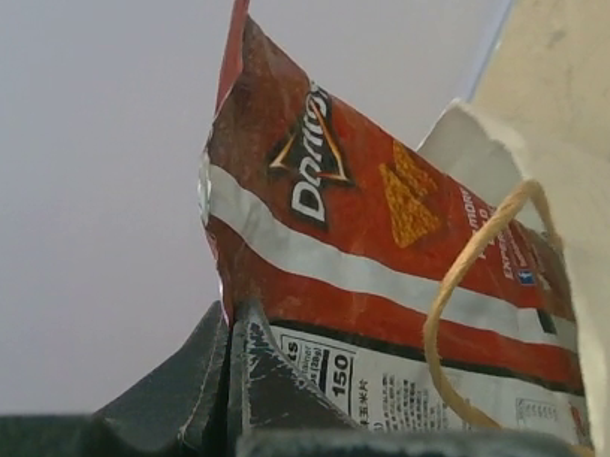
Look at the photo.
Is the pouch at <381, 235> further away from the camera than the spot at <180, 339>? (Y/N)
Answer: N
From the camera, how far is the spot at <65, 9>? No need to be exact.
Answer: roughly 422mm
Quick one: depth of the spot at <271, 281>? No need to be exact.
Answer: roughly 146mm
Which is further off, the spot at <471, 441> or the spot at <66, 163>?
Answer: the spot at <66, 163>
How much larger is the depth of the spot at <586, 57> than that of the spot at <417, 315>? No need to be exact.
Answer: roughly 423mm
